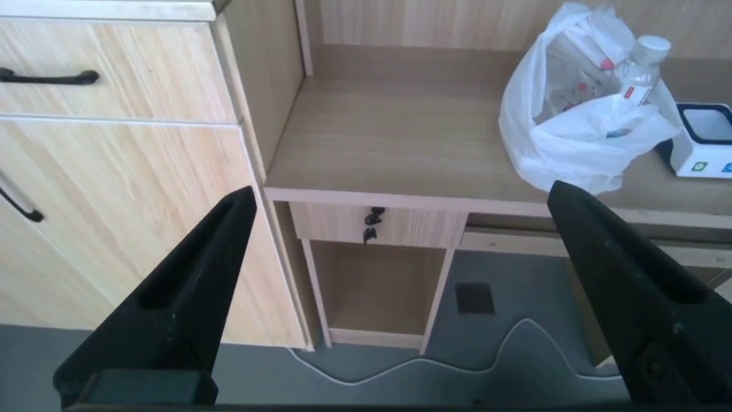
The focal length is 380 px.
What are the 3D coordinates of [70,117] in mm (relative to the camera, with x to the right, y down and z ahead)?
(-366, -109, 466)

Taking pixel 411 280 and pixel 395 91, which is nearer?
pixel 395 91

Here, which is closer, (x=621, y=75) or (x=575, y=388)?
(x=621, y=75)

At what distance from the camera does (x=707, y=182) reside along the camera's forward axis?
560mm

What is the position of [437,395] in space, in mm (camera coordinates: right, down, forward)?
(179, 476, 939)

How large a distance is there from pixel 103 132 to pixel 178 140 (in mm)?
95

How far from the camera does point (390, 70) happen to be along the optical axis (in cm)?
73.1

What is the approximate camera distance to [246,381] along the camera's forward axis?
96.2 cm

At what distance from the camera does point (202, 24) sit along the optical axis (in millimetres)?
374

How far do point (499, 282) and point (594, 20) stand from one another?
28.62 inches

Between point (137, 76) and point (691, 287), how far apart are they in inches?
19.53

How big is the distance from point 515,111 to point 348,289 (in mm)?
641

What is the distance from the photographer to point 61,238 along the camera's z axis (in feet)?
2.150

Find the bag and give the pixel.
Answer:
(584, 103)

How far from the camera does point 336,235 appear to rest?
0.617 m

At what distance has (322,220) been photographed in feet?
1.942

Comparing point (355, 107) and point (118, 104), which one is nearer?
point (118, 104)

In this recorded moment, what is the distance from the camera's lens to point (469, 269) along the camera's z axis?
3.718 feet
